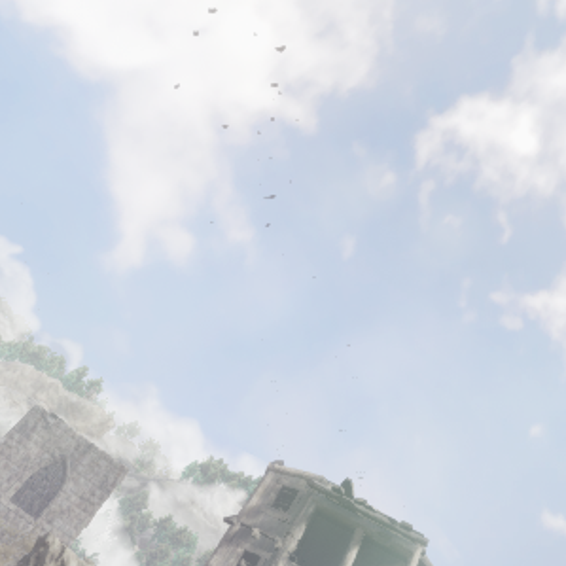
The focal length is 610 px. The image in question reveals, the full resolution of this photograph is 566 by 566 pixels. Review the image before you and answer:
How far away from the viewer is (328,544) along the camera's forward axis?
25634 mm

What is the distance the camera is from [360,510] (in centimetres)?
2410

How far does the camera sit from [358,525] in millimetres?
23837

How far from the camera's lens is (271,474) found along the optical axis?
1010 inches

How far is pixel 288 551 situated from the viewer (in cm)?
2334

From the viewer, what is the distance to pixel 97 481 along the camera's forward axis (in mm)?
33774

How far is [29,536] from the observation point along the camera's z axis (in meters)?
31.7

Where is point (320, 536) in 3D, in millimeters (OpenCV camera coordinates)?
(1934, 10660, 25863)

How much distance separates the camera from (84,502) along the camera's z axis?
33.1 meters

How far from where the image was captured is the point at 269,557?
922 inches
